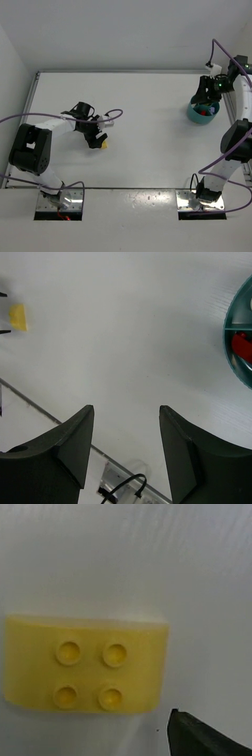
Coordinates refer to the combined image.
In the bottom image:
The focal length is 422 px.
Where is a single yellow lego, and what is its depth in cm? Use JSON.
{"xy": [85, 665], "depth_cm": 14.8}
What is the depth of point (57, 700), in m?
0.15
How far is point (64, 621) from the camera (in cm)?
15.4
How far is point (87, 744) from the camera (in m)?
0.18
